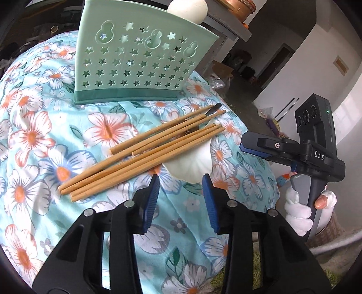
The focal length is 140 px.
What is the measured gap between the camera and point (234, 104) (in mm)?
1874

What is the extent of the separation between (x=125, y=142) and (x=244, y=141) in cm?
14.6

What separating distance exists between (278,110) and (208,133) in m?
2.60

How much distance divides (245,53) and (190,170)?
200.58 inches

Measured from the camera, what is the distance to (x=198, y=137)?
19.9 centimetres

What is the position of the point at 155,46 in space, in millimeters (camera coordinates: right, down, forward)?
(-32, -121, 140)

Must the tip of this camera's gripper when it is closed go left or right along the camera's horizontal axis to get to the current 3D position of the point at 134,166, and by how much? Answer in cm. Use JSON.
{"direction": "left", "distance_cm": 4.7}

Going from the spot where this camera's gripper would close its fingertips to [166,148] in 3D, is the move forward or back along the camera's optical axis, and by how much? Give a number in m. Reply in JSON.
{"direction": "forward", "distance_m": 0.032}

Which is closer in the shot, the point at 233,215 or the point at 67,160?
the point at 233,215

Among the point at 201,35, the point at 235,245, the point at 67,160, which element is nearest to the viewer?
the point at 235,245

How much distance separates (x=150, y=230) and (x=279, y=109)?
2.74 m

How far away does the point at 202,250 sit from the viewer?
0.369 ft

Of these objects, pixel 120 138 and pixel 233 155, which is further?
pixel 233 155

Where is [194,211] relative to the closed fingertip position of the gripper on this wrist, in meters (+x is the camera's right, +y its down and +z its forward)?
(0.015, 0.039, 0.009)

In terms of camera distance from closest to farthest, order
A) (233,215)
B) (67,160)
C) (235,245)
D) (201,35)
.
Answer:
(235,245), (233,215), (67,160), (201,35)

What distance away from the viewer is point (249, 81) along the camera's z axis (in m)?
3.84

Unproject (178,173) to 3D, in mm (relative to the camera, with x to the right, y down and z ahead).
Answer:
(-4, 35, 160)

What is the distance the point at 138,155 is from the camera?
14.4 centimetres

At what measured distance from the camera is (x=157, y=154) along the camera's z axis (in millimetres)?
152

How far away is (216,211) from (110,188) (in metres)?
0.10

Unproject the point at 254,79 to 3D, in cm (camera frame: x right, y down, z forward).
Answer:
(240.1, -211.4, 377.1)

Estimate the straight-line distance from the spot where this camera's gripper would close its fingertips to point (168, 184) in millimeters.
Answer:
24

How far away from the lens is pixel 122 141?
14.9 cm

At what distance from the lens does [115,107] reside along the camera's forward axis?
6.81 inches

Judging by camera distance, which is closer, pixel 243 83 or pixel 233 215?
pixel 233 215

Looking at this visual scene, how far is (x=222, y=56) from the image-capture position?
1447 millimetres

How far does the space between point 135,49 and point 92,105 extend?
9.5 cm
